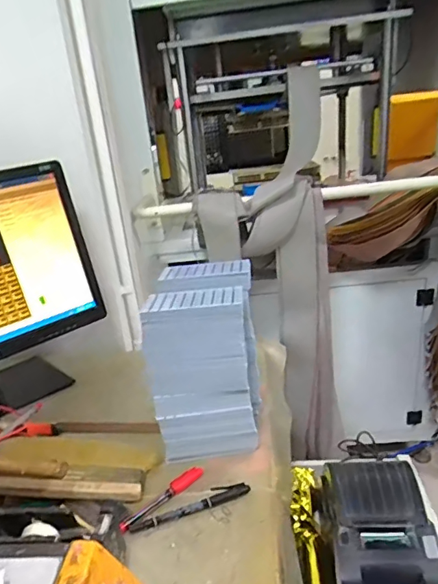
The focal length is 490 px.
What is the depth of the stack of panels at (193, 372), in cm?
63.5
